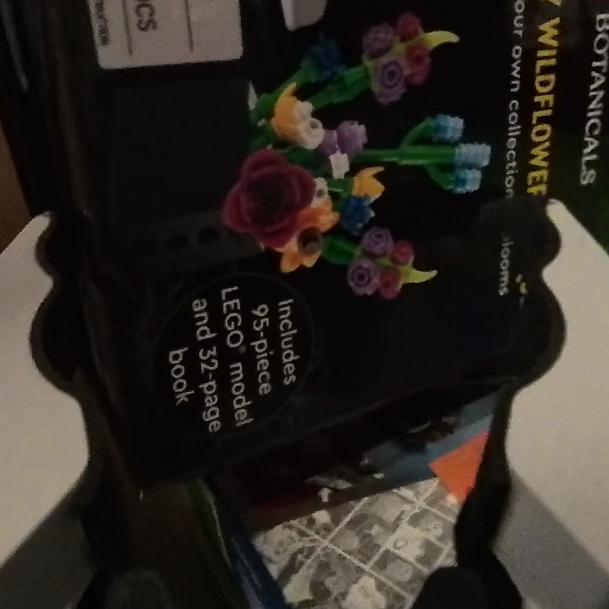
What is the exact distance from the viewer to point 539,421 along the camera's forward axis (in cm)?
7.9

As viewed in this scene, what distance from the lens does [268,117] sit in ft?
0.348

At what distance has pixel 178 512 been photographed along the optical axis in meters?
0.255

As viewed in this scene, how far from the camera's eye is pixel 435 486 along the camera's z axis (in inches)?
6.17
